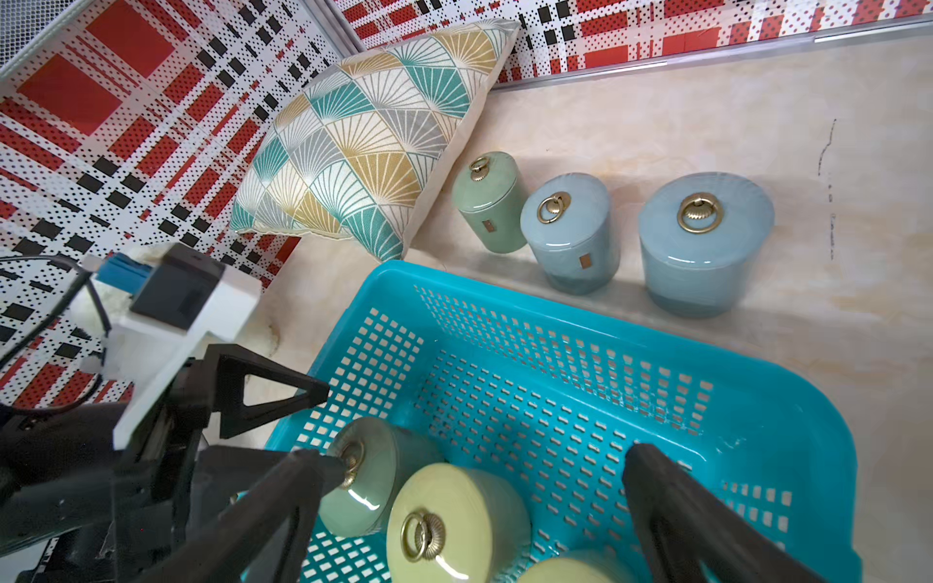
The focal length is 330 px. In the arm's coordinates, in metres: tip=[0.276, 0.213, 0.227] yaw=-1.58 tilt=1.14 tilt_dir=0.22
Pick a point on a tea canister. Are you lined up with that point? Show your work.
Tea canister: at (707, 217)
Spot straight below the gripper: (592, 517)
Offset right in the picture ≈ 0.125 m
Offset up in the picture ≈ 0.156 m
Picture right, in the arm's axes = (cos(yaw), sin(yaw)) = (cos(-1.58), sin(-1.58)) = (-0.009, -1.000)
Picture up, in the arm's axes = (-sin(yaw), cos(yaw)) = (1.000, -0.009)
Move = offset right · picture right + offset up · picture up = 0.125 · (-0.009, -1.000) + 0.156 · (1.000, -0.009) = (0.155, -0.126) m
New position = tip + move = (0.276, 0.213) + (0.155, -0.126) = (0.431, 0.087) m
Length of the move = √(0.155² + (-0.126)²) = 0.200 m
Lined up (within 0.02 m)? 0.200 ≥ 0.02, so no
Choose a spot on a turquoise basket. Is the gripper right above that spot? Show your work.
Turquoise basket: at (536, 385)
Spot straight below the gripper: (592, 517)
Offset right in the picture ≈ -0.031 m
Offset up in the picture ≈ 0.101 m
Picture right, in the arm's axes = (cos(yaw), sin(yaw)) = (cos(-1.58), sin(-1.58)) = (-0.009, -1.000)
Picture up, in the arm's axes = (-sin(yaw), cos(yaw)) = (1.000, -0.009)
Move = offset right · picture right + offset up · picture up = -0.031 · (-0.009, -1.000) + 0.101 · (1.000, -0.009) = (0.101, 0.030) m
New position = tip + move = (0.276, 0.213) + (0.101, 0.030) = (0.377, 0.243) m
Length of the move = √(0.101² + 0.030²) = 0.105 m
Lined up (within 0.02 m)? 0.105 ≥ 0.02, so no
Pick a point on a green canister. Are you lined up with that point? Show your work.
Green canister: at (490, 193)
Spot straight below the gripper: (592, 517)
Offset right in the picture ≈ -0.034 m
Offset up in the picture ≈ 0.267 m
Picture right, in the arm's axes = (cos(yaw), sin(yaw)) = (cos(-1.58), sin(-1.58)) = (-0.009, -1.000)
Picture up, in the arm's axes = (-sin(yaw), cos(yaw)) = (1.000, -0.009)
Move = offset right · picture right + offset up · picture up = -0.034 · (-0.009, -1.000) + 0.267 · (1.000, -0.009) = (0.267, 0.032) m
New position = tip + move = (0.276, 0.213) + (0.267, 0.032) = (0.543, 0.245) m
Length of the move = √(0.267² + 0.032²) = 0.269 m
Lined up (within 0.02 m)? 0.269 ≥ 0.02, so no
